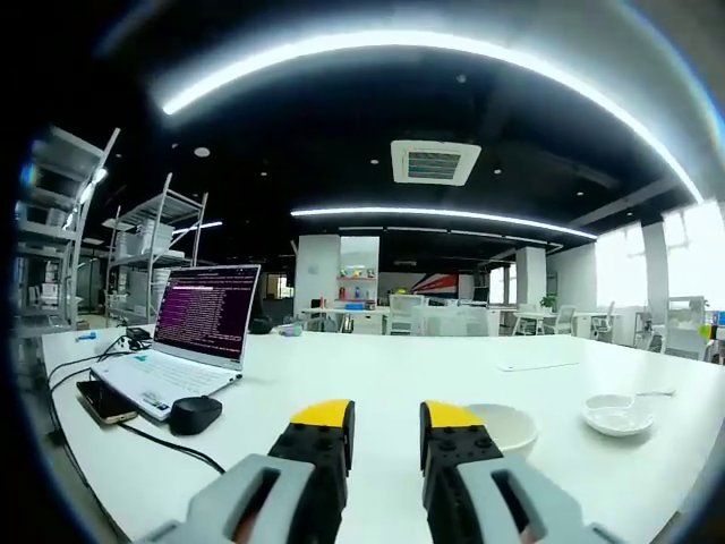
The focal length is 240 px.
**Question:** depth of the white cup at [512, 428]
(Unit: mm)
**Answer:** 201

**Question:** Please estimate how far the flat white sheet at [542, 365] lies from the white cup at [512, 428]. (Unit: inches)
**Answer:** 19

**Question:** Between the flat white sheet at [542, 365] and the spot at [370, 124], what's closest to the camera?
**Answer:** flat white sheet at [542, 365]

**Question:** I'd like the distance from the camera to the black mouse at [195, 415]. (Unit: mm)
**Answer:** 210

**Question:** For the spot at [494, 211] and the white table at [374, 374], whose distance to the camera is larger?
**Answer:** spot at [494, 211]

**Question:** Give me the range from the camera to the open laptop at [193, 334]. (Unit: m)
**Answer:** 0.44

